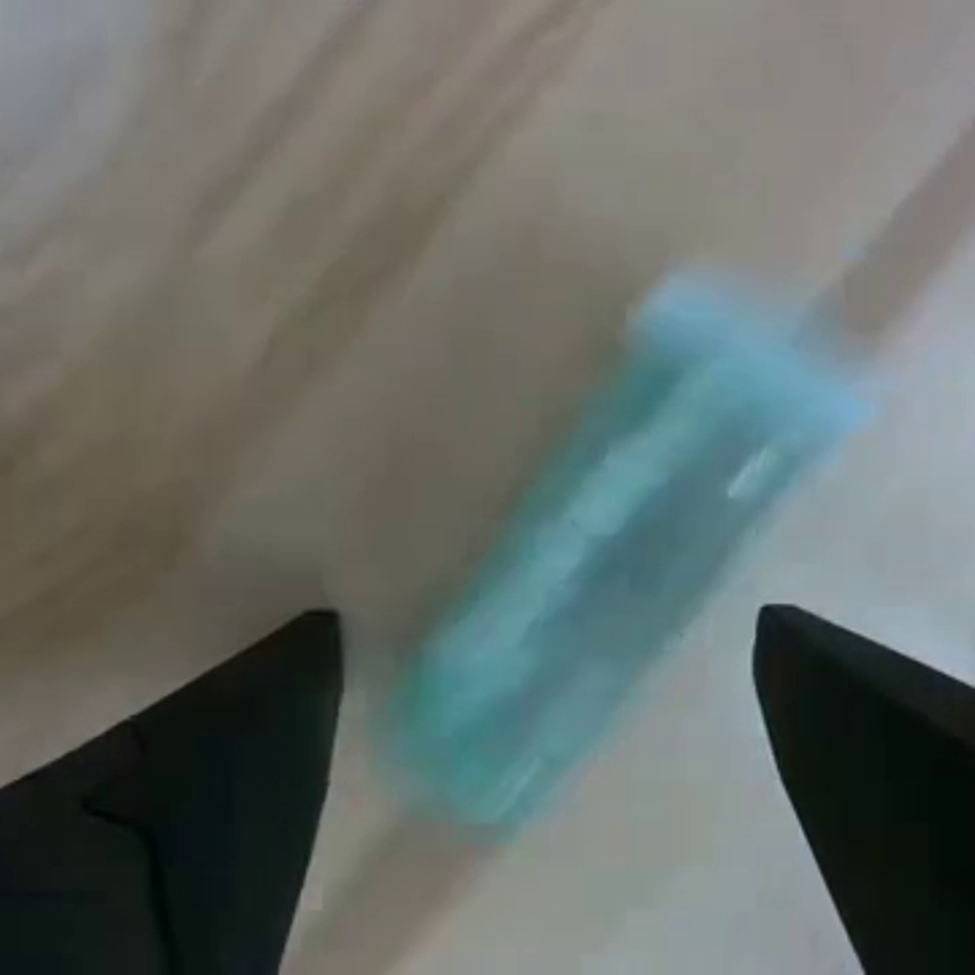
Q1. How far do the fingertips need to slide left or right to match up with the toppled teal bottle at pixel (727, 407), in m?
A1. Right 0.023 meters.

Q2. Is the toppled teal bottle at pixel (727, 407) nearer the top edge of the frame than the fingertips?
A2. Yes.

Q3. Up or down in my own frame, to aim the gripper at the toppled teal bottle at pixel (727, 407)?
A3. Up.

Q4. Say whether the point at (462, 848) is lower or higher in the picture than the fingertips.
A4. Lower.

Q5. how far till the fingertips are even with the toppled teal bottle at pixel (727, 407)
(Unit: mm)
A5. 9 millimeters.

